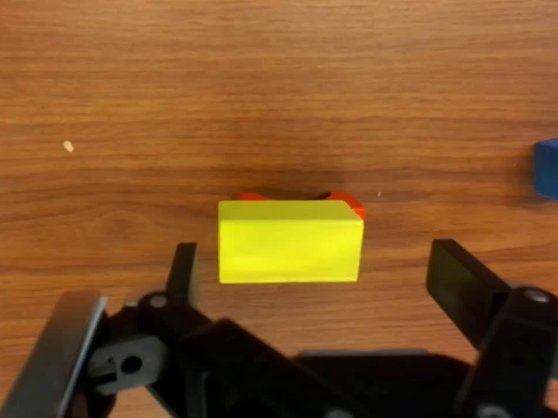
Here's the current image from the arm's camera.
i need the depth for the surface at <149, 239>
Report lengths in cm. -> I'd estimate 22.5cm.
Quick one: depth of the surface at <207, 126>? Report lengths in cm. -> It's roughly 21.0cm from the lens.
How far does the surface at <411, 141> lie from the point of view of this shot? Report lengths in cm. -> Somewhere near 22.7cm.
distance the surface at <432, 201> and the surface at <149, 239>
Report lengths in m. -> Roughly 0.155m in a straight line.
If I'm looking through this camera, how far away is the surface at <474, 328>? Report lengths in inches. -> About 5.4in.
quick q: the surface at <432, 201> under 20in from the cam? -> Yep.
